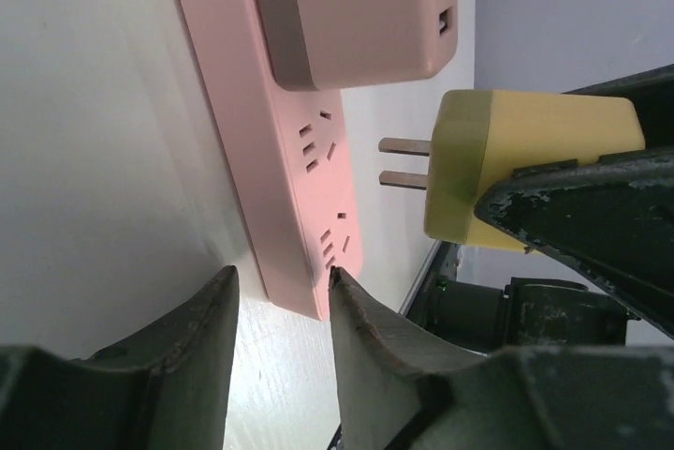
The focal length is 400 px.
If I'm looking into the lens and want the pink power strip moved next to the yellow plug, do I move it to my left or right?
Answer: left
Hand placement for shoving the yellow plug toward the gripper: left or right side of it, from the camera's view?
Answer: right
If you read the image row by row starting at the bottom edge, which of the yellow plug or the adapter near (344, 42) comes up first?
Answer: the yellow plug
